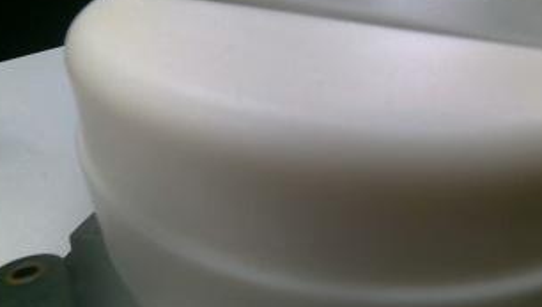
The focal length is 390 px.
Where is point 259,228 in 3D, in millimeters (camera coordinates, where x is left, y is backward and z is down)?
(2, -56, 11)

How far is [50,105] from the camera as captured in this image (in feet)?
1.05

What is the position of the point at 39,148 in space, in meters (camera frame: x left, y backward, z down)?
(0.157, -0.270, -0.004)

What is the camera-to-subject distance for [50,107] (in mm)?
318

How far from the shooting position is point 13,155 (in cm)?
26.4

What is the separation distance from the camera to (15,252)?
0.20 metres

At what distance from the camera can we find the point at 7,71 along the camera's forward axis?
14.88 inches

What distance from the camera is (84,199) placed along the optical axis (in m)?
0.23

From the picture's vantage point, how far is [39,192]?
23.2 cm

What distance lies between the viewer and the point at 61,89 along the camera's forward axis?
0.34 metres

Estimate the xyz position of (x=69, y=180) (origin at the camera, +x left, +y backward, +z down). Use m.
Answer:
(0.123, -0.241, 0.016)

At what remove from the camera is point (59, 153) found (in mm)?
264

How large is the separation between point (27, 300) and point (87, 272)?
16 millimetres
